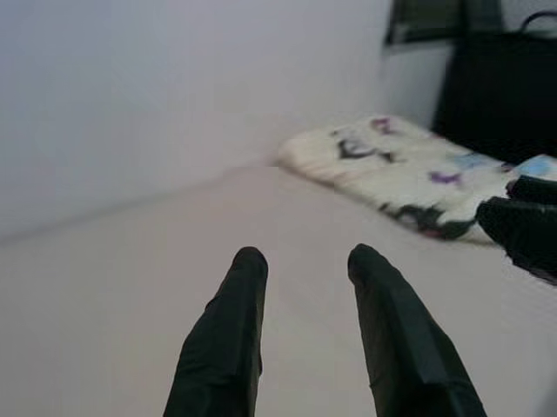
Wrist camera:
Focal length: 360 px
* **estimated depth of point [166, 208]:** 845 mm
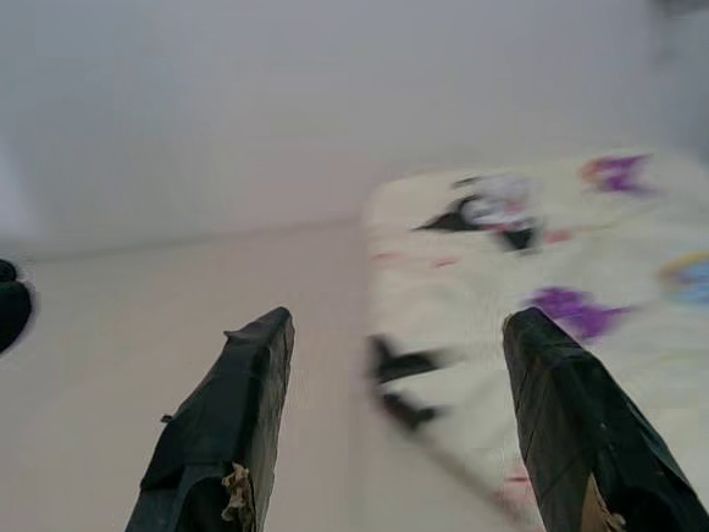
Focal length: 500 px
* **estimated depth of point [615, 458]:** 64 mm
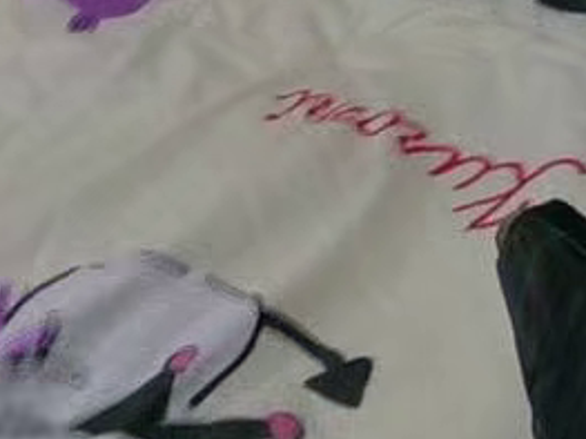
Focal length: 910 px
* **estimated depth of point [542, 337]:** 102 mm
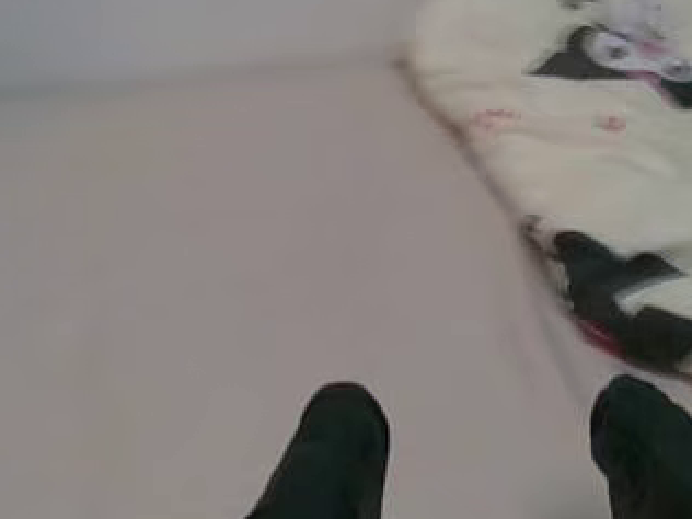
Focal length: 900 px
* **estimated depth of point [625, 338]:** 606 mm
